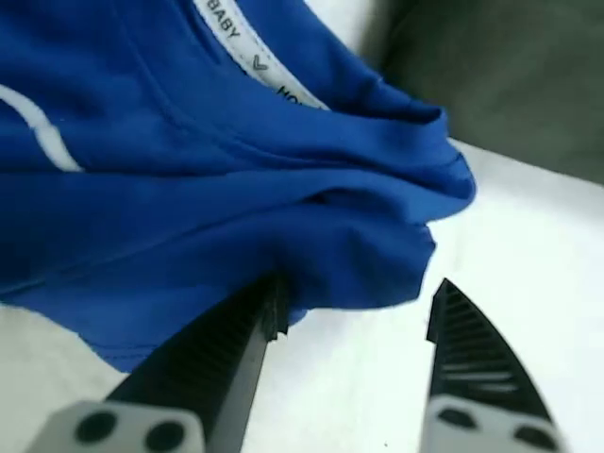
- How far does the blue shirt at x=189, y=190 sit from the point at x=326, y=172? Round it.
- 4 cm
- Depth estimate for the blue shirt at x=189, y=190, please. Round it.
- 13 cm
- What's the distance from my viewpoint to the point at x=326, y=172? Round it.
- 13 cm
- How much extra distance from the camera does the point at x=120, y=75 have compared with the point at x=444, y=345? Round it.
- 3 cm
